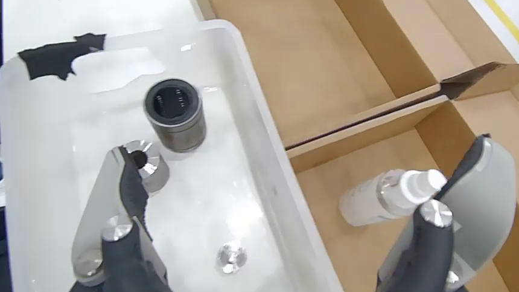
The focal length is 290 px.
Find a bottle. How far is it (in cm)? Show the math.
Position in the image: (394, 193)
Edge pixels: (387, 171), (398, 217)
Apparent size = √((398 − 387)² + (217 − 171)²) = 47 px
Real size ≈ 3.9 cm
Distance = focal length × real size / apparent size = 290 × 3.9 / 47 = 24.1 cm
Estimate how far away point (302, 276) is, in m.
0.250
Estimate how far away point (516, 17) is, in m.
1.519
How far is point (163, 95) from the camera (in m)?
0.269
